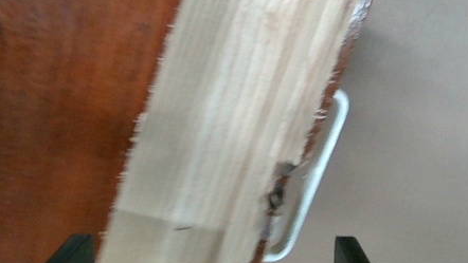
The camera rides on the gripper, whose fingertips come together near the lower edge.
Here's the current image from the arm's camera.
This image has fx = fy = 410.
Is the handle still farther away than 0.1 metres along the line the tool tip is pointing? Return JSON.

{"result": true}

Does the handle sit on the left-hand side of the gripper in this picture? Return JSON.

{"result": false}

